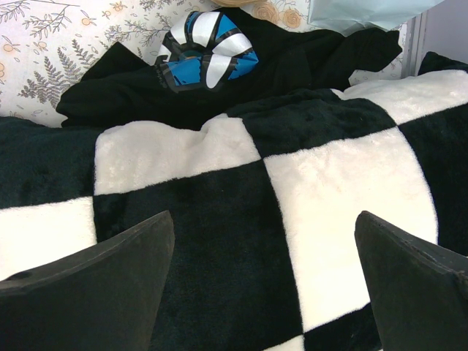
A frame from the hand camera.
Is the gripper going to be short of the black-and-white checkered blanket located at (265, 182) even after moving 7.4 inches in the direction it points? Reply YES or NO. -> NO
